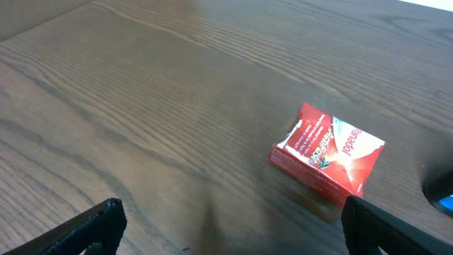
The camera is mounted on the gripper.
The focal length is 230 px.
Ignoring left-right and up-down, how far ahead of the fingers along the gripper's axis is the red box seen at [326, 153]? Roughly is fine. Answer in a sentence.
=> I'd say 4 in.
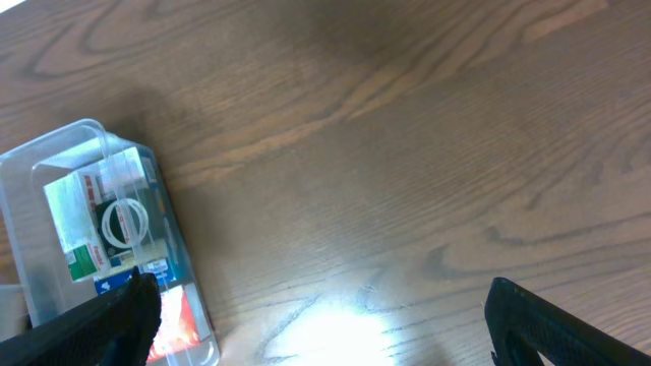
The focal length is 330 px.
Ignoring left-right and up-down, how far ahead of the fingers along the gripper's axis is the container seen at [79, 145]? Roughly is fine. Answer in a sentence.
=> I'd say 11 in.
